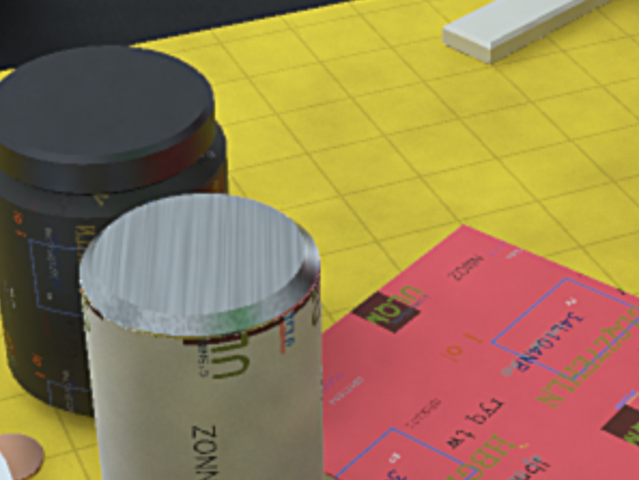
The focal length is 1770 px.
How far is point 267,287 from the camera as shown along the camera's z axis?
473mm

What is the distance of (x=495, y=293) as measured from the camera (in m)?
0.659

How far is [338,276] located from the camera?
27.00 inches

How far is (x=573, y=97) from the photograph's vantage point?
2.613 ft

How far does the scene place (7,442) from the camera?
606 mm
